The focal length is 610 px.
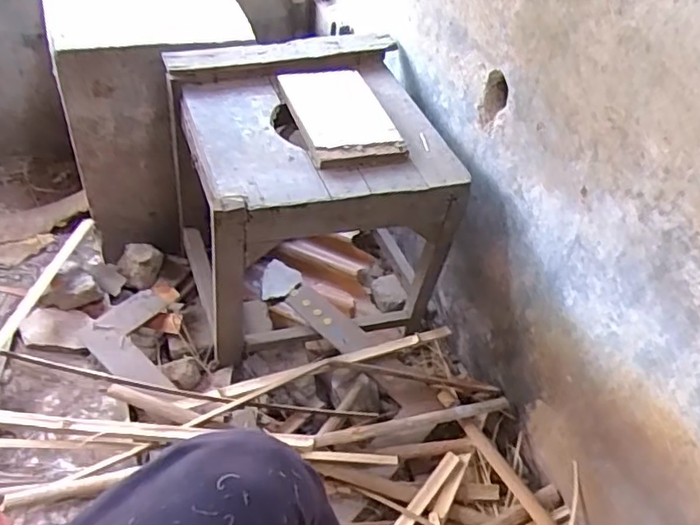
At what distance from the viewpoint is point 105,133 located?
113.9 centimetres

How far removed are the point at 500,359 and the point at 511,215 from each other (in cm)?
28.7

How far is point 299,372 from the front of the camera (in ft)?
3.59

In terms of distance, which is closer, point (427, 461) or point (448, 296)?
point (427, 461)

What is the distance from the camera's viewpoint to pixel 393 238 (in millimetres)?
1373

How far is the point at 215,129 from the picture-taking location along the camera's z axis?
3.259 feet

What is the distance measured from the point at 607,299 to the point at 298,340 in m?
0.59

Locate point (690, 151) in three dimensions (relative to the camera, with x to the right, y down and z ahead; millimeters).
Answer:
(379, -124, 682)

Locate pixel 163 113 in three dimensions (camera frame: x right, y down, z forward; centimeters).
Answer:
(-33.5, -26.8, 110.2)

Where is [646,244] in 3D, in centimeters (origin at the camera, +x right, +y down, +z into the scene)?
(36.6, -2.2, 75.6)

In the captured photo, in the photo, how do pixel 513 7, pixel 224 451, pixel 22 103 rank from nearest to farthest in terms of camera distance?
pixel 224 451
pixel 513 7
pixel 22 103

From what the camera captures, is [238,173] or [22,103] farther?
[22,103]

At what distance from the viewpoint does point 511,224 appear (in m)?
1.01

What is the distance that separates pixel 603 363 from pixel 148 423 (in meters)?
0.71

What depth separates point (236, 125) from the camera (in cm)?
100.8

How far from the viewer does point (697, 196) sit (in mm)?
686

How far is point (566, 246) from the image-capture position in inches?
35.07

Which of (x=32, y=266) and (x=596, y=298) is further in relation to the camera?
(x=32, y=266)

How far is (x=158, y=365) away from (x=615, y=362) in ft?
2.56

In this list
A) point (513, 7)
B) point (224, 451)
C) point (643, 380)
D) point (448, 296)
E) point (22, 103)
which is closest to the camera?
point (224, 451)

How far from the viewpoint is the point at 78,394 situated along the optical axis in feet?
3.54

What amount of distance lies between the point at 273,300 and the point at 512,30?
27.32 inches

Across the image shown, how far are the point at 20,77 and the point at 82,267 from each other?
0.46 metres
